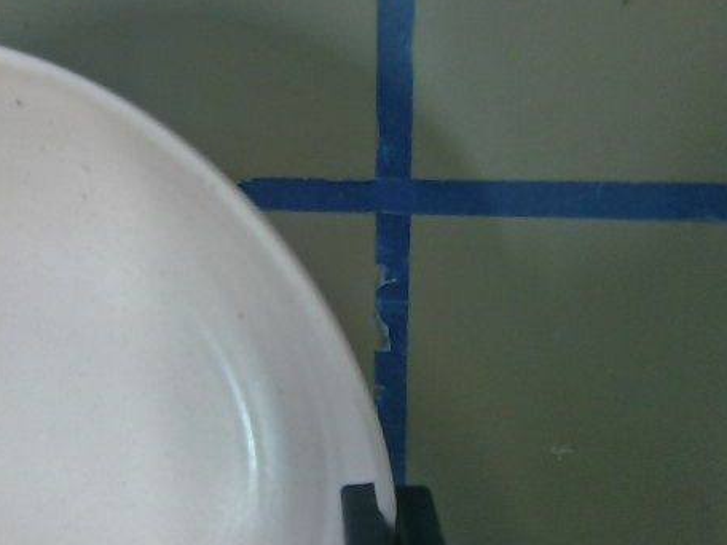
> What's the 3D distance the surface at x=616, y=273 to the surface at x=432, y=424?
6.9 centimeters
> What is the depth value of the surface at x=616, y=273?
20.1 centimeters
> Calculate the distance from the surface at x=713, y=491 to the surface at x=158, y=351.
15.8 centimeters
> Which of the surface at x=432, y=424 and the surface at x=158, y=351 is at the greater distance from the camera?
the surface at x=432, y=424
